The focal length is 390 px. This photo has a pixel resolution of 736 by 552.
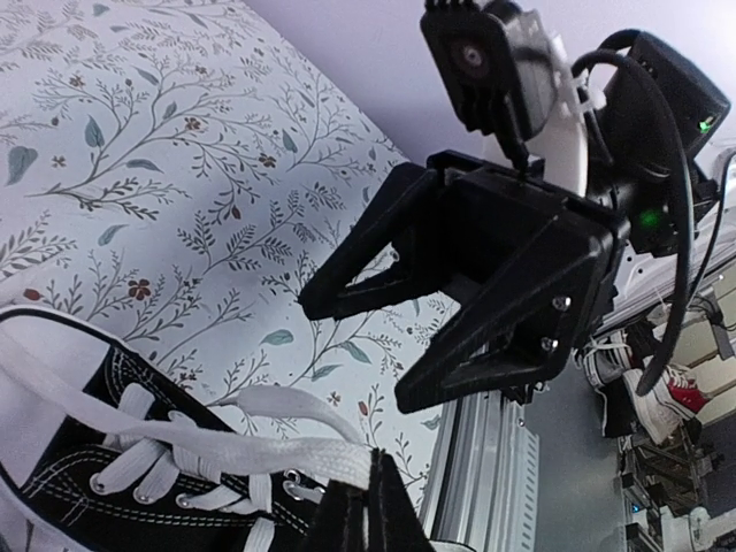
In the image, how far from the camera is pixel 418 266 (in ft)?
0.60

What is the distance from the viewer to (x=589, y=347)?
0.68 metres

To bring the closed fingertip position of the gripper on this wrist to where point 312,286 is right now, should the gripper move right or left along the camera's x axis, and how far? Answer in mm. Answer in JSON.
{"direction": "left", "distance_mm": 20}

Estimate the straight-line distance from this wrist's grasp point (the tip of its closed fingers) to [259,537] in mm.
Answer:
83

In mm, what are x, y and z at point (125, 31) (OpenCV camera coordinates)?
(-230, -231, 282)

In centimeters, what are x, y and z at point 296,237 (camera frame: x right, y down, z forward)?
(-5.5, -2.7, 30.9)

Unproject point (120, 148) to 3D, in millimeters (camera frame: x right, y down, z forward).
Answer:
(-169, -84, 227)

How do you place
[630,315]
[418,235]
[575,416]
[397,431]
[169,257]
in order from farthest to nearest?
[630,315] → [575,416] → [397,431] → [169,257] → [418,235]

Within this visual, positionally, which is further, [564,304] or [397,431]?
[397,431]

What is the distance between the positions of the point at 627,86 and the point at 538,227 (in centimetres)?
9.3

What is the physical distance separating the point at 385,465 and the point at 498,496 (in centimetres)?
30.7

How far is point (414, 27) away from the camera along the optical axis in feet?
1.59

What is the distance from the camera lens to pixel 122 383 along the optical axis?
5.73 inches

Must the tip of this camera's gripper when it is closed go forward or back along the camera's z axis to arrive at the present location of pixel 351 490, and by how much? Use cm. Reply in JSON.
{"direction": "back", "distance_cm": 1.9}

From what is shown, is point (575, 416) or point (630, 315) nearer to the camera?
point (575, 416)

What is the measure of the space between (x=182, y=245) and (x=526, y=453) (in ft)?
1.30

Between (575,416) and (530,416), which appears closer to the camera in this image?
(530,416)

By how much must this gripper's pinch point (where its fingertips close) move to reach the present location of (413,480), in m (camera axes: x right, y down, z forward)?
(0.036, 0.102, 0.166)

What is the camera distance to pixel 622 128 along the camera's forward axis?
15.1 cm

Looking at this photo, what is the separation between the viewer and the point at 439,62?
12.3 cm

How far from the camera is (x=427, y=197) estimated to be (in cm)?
16.6

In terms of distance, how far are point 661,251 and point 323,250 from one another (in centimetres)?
25.7

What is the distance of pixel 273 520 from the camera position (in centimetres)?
14.2

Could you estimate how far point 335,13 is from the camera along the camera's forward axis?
0.50m

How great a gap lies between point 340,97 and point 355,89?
49 mm

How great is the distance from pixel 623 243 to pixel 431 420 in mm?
230

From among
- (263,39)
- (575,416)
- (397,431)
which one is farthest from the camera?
(575,416)
